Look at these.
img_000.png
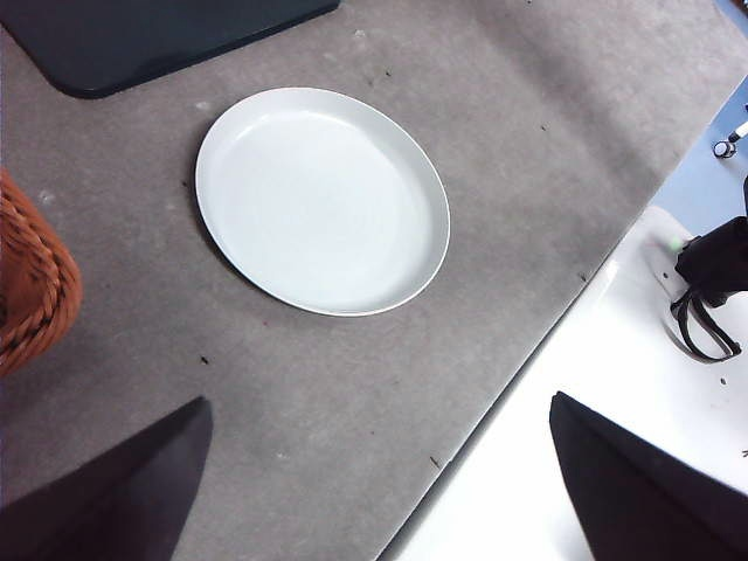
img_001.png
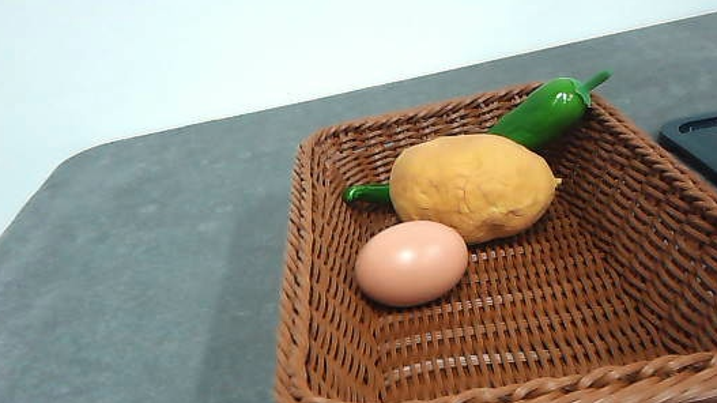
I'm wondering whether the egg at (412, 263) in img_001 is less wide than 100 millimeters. yes
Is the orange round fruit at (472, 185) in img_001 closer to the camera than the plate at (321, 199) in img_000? yes
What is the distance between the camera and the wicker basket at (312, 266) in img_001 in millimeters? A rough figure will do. 288
